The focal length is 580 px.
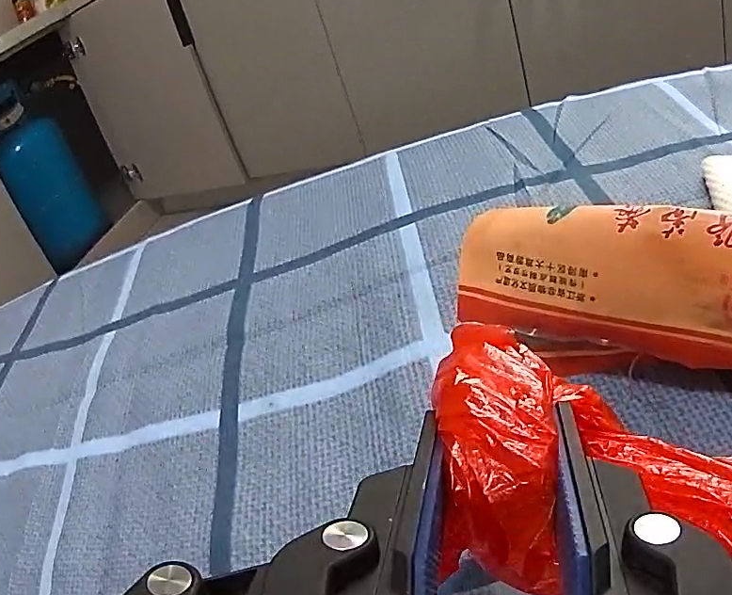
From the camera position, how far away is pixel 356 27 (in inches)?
47.24

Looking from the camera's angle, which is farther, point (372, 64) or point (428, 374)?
point (372, 64)

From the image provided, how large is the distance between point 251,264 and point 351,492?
0.194 meters

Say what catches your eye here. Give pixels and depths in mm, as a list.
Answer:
- checked tablecloth (120,414): 299 mm

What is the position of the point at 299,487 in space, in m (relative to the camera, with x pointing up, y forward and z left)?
(-0.075, 0.223, 0.028)

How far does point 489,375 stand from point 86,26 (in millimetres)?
1774

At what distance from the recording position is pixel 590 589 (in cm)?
6.6

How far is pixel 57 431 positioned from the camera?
1.007 ft

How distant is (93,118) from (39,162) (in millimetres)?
281

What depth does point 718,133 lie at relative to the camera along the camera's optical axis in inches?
12.16

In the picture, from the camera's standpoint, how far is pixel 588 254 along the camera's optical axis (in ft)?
0.618

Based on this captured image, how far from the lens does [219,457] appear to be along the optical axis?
0.252 meters

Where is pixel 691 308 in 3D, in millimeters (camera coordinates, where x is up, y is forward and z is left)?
(-4, 171, -107)

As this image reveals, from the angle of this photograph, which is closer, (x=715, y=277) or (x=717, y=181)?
(x=715, y=277)

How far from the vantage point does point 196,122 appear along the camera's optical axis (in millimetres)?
1537

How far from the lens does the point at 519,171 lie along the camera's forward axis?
33.6cm

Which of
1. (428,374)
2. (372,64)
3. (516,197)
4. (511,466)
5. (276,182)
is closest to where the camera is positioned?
(511,466)

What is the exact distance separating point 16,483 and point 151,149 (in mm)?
1563
